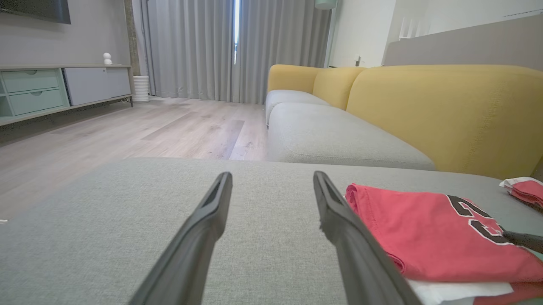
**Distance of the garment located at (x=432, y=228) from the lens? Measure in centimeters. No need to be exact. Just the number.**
24

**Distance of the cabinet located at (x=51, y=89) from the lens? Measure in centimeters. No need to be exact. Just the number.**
151

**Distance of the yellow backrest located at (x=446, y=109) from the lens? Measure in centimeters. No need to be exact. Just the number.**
73

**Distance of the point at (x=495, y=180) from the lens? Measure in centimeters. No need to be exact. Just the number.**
50

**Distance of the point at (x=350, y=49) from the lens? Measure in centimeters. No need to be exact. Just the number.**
236

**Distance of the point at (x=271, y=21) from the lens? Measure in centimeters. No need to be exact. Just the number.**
314

